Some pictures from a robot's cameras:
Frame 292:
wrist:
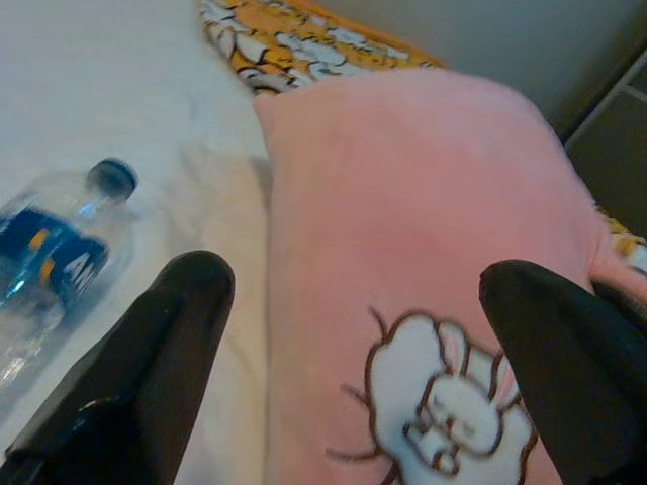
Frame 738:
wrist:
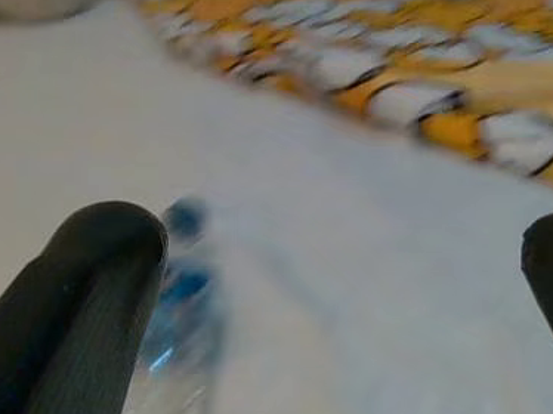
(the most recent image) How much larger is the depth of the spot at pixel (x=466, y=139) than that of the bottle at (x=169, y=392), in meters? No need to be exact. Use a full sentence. The extra depth of the spot at pixel (x=466, y=139) over the bottle at (x=169, y=392) is 0.20 m.
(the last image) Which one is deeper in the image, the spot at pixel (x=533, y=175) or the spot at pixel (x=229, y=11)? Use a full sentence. Of the spot at pixel (x=229, y=11) and the spot at pixel (x=533, y=175), the one with the larger depth is the spot at pixel (x=229, y=11).
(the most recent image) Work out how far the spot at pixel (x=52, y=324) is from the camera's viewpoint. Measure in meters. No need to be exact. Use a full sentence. The z-distance from the camera to the spot at pixel (x=52, y=324) is 0.07 m.
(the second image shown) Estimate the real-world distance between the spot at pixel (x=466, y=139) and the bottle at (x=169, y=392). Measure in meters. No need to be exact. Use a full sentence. The actual distance between the spot at pixel (x=466, y=139) and the bottle at (x=169, y=392) is close to 0.35 m.
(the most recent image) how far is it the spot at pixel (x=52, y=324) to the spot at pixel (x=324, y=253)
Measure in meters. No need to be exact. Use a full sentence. Taking depth into account, the spot at pixel (x=52, y=324) and the spot at pixel (x=324, y=253) are 0.37 m apart.
